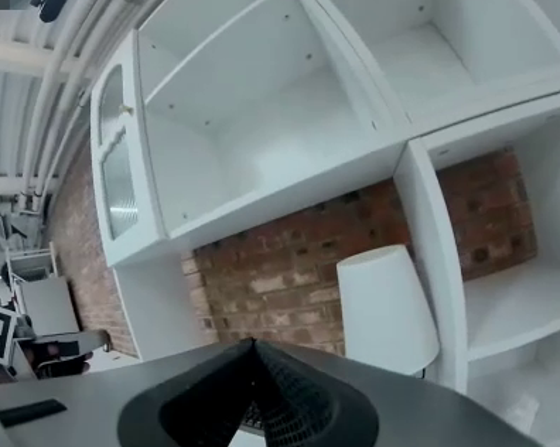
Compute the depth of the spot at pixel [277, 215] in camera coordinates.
0.51 meters.
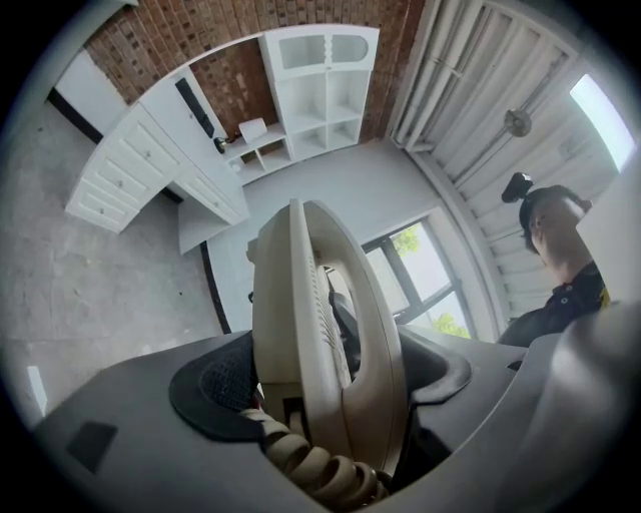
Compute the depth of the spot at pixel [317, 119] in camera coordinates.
0.96 meters.
